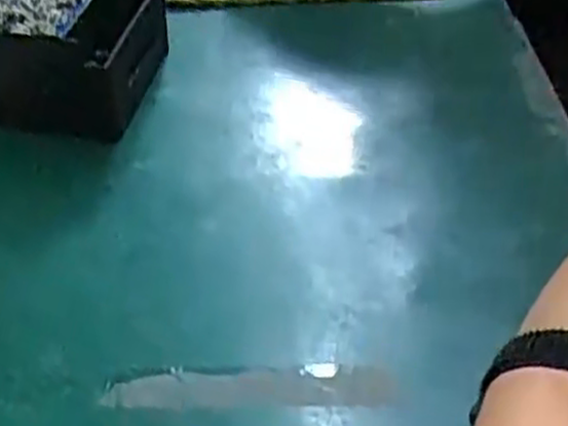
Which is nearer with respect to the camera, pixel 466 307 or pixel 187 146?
pixel 466 307

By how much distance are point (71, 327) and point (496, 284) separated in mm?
224

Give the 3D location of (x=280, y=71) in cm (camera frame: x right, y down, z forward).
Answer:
(-0.2, -10.3, 59.4)

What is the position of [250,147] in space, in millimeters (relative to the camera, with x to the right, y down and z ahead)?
(-22, -42, 515)

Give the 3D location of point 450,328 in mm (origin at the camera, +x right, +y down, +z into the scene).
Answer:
(83, 58, 404)

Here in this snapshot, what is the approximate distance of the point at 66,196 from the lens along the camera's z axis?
1.603ft

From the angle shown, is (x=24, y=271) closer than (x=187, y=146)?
Yes

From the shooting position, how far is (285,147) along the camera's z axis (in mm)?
516

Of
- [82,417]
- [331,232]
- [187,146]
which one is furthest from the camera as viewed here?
[187,146]

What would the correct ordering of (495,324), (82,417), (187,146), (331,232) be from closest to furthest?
(82,417)
(495,324)
(331,232)
(187,146)

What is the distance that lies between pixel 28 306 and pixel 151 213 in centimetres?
8.9

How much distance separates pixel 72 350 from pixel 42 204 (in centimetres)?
12.0

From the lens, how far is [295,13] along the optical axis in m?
0.654

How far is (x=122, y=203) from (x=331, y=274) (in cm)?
13.5

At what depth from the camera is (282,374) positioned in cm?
38.4

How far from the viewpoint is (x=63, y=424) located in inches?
14.36

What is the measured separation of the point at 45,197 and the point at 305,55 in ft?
0.771

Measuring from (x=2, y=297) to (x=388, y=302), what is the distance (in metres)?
0.205

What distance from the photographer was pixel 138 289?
0.427 metres

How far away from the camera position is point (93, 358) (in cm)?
39.4

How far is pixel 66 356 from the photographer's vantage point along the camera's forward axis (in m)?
0.395

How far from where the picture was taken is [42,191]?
1.619ft

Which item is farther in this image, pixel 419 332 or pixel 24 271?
pixel 24 271
